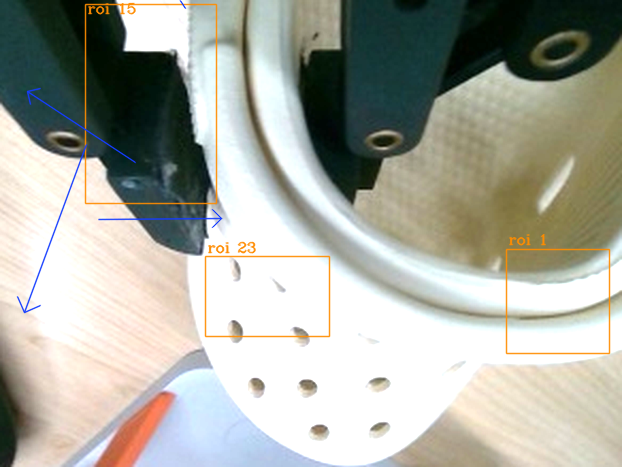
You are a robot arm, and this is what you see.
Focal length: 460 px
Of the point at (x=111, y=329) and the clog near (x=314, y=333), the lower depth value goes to the clog near (x=314, y=333).
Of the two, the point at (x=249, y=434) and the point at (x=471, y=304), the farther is the point at (x=249, y=434).
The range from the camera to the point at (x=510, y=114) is 16.5 cm.
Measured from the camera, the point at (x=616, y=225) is 8.5 cm away.
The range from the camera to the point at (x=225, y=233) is 9.8 cm.
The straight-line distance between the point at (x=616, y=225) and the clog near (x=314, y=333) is 6.1 cm.
